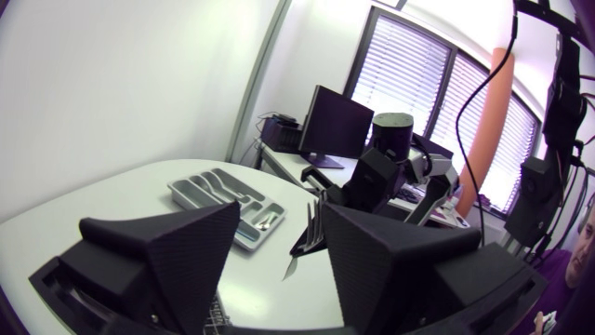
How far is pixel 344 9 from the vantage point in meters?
1.961

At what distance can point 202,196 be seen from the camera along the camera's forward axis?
0.662 m

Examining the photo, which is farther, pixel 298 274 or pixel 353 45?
pixel 353 45

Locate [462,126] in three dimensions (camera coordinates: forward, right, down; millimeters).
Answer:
(1985, 2197, -325)

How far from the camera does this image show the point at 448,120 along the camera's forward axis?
2047mm

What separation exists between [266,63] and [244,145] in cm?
83.3

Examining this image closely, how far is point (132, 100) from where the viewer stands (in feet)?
1.946

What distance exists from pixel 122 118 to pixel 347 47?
2209 millimetres

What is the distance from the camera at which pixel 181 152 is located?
3.324 ft

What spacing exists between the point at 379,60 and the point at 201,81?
6.738 feet

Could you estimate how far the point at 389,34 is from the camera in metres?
2.047

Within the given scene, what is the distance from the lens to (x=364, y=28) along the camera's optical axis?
82.09 inches

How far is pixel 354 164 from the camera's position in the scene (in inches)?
79.64

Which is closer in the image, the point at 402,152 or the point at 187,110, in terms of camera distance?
the point at 402,152

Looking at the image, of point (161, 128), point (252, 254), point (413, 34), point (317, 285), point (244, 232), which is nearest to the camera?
point (317, 285)

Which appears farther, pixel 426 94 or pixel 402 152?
pixel 426 94

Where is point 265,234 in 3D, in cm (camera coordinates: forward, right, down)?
(60.1, -7.1, 24.8)

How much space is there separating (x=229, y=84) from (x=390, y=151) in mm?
1167

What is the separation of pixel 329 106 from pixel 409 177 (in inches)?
46.25

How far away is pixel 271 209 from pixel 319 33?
2033 millimetres

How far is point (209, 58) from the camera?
3.037 ft

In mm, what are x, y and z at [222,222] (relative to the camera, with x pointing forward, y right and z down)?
(84, -29, 31)

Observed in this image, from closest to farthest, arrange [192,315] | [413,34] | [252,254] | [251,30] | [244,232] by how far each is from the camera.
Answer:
1. [192,315]
2. [252,254]
3. [244,232]
4. [251,30]
5. [413,34]
